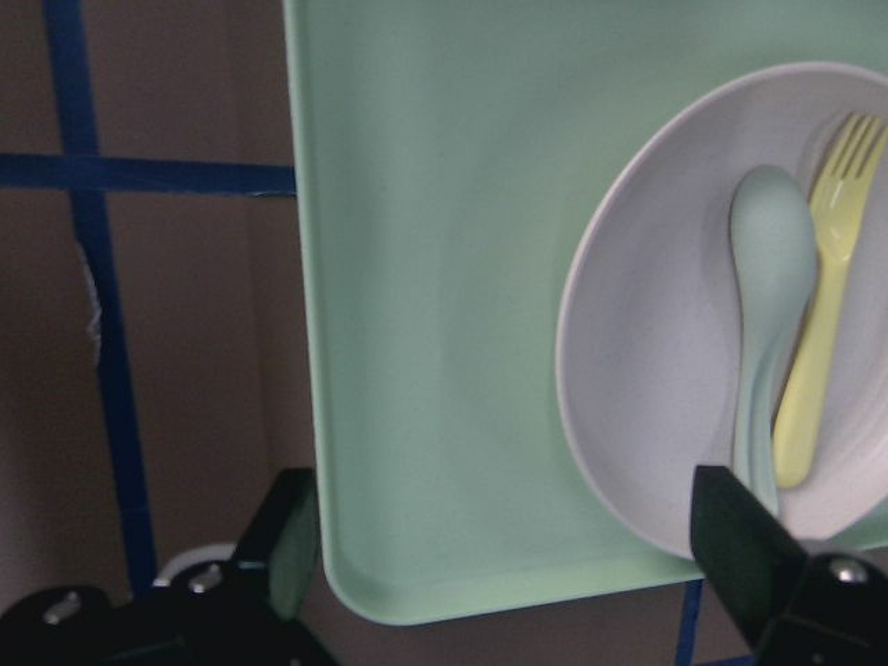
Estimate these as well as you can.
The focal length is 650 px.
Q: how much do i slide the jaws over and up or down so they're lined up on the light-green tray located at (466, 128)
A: Correction is 0.9 centimetres left and 9.0 centimetres up.
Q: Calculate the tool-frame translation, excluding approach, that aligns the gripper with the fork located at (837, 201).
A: In gripper coordinates, pointing the fingers straight at the fork located at (837, 201) calls for a shift of 12.2 centimetres right and 6.8 centimetres up.
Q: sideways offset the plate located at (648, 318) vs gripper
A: Roughly 5.6 centimetres right for the plate located at (648, 318).
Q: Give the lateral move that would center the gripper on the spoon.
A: 9.4 centimetres right, roughly.
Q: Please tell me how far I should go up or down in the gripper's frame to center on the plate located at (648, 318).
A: The TCP, moving up or down in the gripper's frame to center on the plate located at (648, 318), needs to go 2.7 centimetres up.
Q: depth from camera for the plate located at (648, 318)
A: It's about 23.2 centimetres away.
